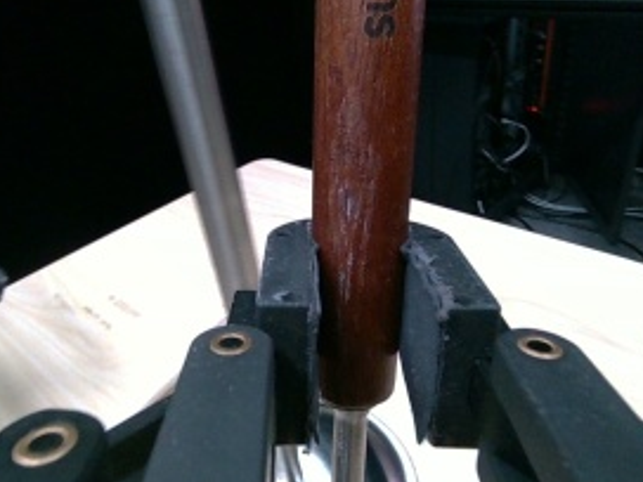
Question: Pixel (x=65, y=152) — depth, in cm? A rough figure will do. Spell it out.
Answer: One hundred four centimetres.

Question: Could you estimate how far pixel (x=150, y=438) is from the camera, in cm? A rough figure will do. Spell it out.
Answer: Six centimetres.

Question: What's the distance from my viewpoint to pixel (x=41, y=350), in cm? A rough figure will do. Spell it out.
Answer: Forty-four centimetres.

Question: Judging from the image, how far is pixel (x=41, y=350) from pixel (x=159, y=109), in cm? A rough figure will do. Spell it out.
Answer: Eighty-five centimetres.

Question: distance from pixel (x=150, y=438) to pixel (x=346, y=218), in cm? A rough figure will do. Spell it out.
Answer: Four centimetres.

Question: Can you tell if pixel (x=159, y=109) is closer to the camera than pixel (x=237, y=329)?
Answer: No.

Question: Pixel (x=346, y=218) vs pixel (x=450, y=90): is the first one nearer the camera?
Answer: Yes.

